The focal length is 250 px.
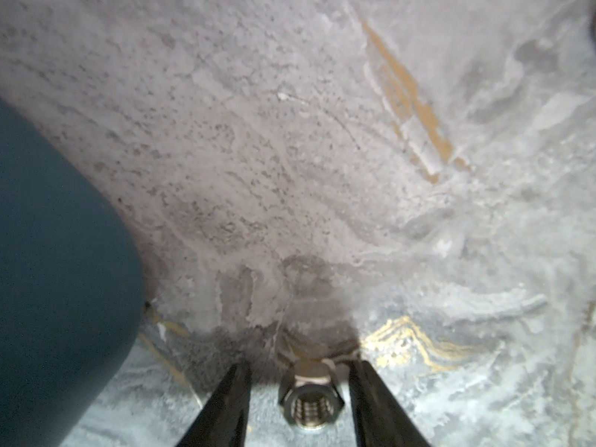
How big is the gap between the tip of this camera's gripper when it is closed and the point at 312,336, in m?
0.015

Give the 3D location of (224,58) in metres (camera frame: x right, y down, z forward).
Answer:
(-0.021, -0.045, 0.075)

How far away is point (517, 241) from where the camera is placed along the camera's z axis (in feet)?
0.282

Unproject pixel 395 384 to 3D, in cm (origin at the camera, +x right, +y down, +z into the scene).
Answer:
(3.7, 5.8, 9.5)

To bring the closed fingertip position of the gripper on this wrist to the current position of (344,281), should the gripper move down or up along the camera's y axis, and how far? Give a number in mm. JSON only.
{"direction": "up", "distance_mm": 33}

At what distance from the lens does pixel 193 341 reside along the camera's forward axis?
3.54 inches

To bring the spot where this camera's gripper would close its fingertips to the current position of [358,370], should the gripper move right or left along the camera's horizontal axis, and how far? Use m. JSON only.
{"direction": "right", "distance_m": 0.019}

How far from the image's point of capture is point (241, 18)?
7.3 cm

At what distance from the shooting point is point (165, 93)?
0.076m

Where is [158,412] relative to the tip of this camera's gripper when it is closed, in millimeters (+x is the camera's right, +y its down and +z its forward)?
(-54, 15, 0)

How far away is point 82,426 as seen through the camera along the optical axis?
0.095 metres

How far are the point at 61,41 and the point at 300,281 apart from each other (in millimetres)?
97

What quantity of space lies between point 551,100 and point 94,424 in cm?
19.1

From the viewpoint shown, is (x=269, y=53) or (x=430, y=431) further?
(x=430, y=431)

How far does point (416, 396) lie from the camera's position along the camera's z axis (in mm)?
96

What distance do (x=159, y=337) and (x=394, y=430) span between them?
79 millimetres

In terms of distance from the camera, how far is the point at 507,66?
76mm

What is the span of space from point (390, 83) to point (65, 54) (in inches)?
3.76

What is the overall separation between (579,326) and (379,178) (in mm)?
94

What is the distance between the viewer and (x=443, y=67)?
0.076 meters

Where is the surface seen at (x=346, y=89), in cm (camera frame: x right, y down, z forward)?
(1.5, -3.8, 7.7)

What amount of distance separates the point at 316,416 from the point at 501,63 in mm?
123

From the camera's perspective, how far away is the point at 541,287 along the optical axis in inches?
3.50

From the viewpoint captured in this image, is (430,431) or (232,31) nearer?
(232,31)
